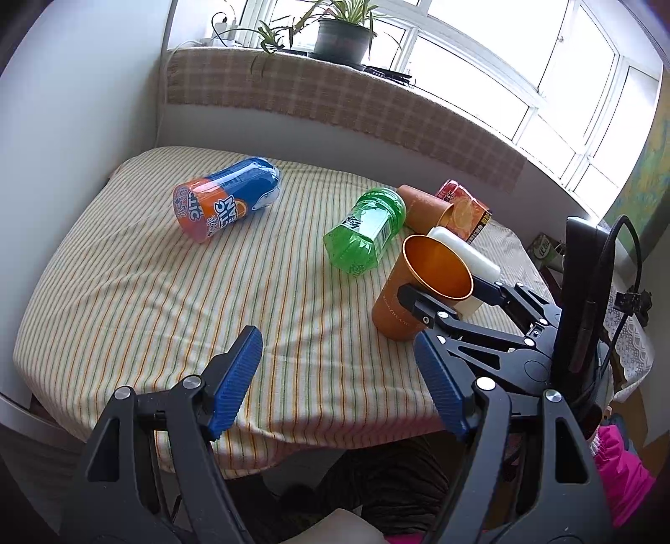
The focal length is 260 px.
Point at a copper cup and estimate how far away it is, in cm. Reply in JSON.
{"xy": [426, 210], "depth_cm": 33.9}
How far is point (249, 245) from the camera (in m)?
0.26
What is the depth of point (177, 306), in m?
0.19
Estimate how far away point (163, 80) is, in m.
0.34
